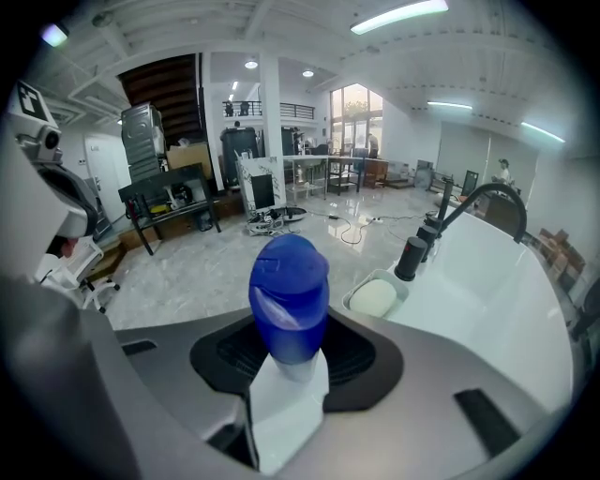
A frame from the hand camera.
Which is at a greater distance from the camera, the spot at pixel (408, 208) or the spot at pixel (328, 188)? Answer in a sentence.
Answer: Ranking the spot at pixel (408, 208) and the spot at pixel (328, 188) by depth, the farther comes out as the spot at pixel (328, 188).
does the camera sit more than 1 m from the spot at pixel (238, 246)
Answer yes or no.
Answer: yes
So how far away from us is the spot at pixel (272, 191) in this picture? A rough figure will do. Answer in a sentence.
Answer: The distance between the lens and the spot at pixel (272, 191) is 1.9 m.
How far is the spot at pixel (200, 307) from me, looking through this camera? A rough figure will do. Answer in a sentence.
Answer: The image puts the spot at pixel (200, 307) at a depth of 0.8 m.
How far is the spot at pixel (183, 212) located from the spot at pixel (272, 191)? A rough figure will do. Answer in a sentence.
Answer: The actual distance between the spot at pixel (183, 212) and the spot at pixel (272, 191) is close to 1.2 m.
